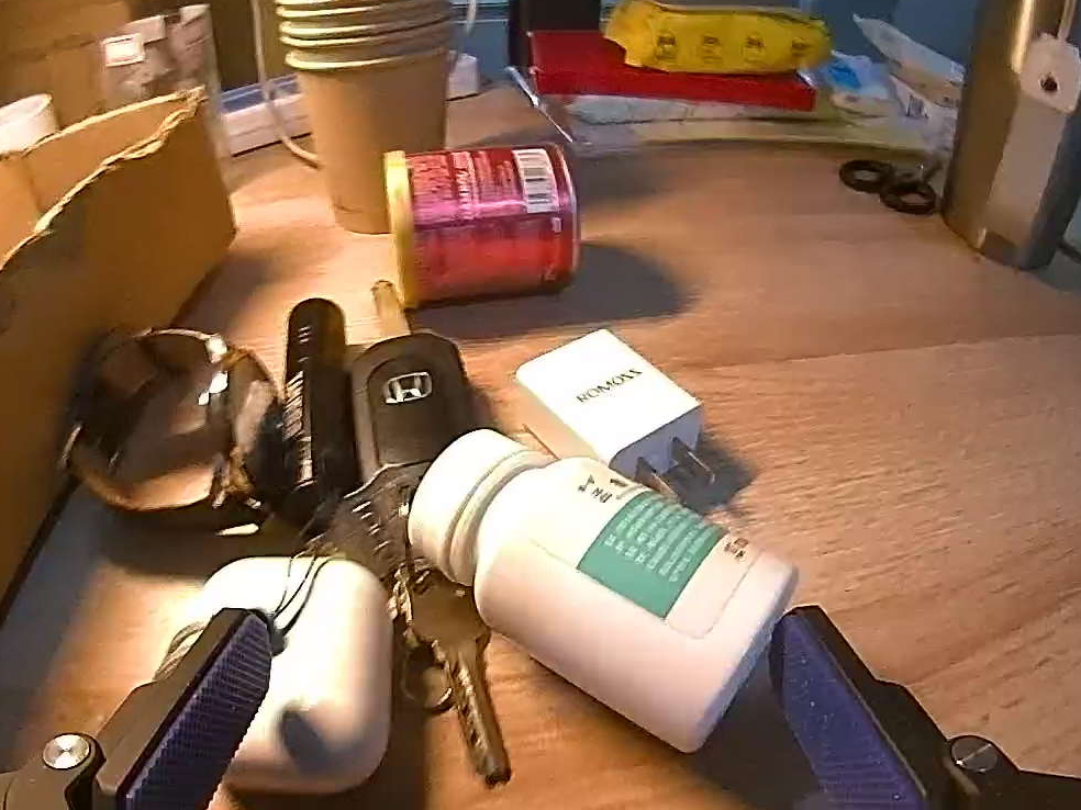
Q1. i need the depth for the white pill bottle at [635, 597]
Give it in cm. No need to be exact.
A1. 11 centimetres

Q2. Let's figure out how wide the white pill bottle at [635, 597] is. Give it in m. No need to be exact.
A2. 0.04 metres

